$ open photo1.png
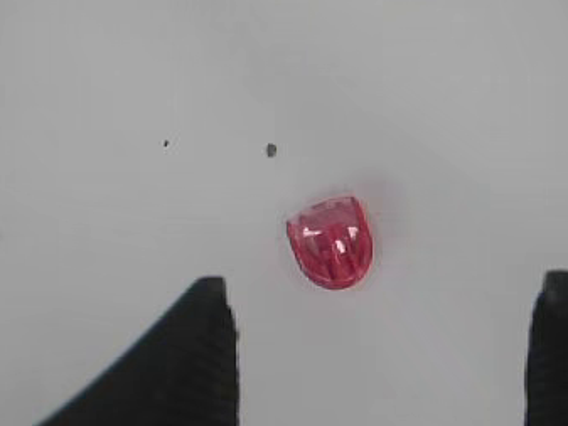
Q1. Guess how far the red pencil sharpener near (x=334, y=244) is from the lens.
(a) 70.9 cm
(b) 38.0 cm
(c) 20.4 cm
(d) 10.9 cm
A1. b

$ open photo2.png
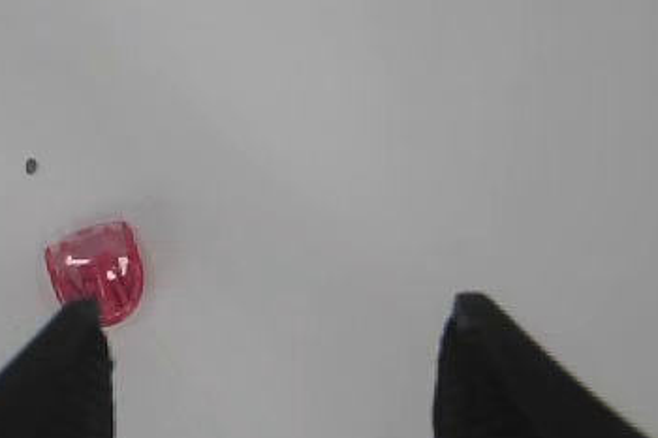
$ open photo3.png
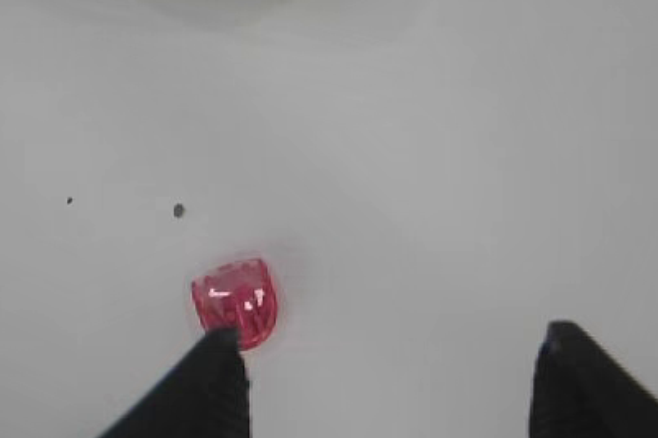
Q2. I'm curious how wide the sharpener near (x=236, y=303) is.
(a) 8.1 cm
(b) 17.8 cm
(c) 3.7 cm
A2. c

